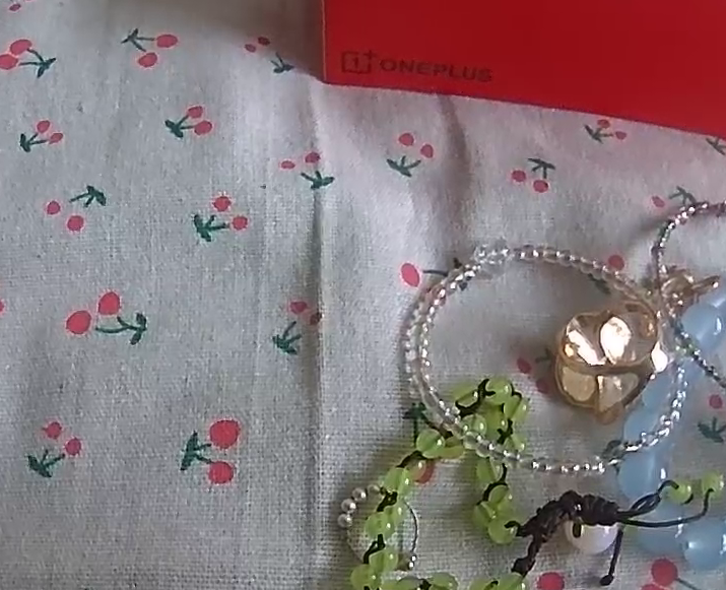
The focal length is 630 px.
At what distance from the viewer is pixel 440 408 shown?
157 millimetres

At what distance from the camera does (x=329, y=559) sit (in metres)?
0.143

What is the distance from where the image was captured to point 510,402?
0.162 meters

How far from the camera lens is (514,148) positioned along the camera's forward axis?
199 millimetres

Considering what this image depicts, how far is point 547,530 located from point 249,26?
15.7 centimetres

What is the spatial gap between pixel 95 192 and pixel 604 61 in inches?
5.40

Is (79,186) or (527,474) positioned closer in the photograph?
(527,474)

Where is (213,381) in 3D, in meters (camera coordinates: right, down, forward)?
(-0.032, 0.019, 0.159)

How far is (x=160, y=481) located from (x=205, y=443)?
0.012m

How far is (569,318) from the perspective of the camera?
17.7 centimetres

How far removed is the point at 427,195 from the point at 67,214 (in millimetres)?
90

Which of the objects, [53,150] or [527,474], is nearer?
[527,474]

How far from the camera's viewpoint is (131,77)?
0.192m

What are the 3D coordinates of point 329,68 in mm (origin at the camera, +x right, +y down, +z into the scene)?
(-8, -62, 201)

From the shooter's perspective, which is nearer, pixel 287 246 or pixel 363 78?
pixel 287 246

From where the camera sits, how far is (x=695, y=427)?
16.4 cm

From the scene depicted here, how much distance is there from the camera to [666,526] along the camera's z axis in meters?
0.151
